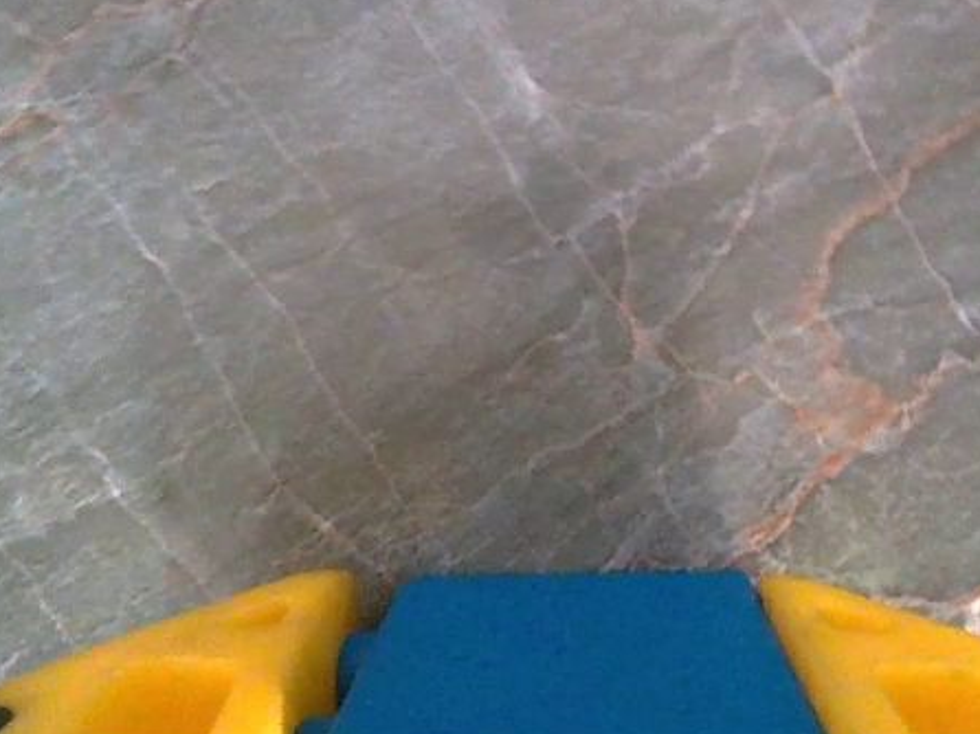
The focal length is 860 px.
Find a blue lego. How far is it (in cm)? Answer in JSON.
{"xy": [557, 699], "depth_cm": 6.8}
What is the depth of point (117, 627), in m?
0.10
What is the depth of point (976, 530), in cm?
9.4
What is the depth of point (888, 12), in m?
0.09
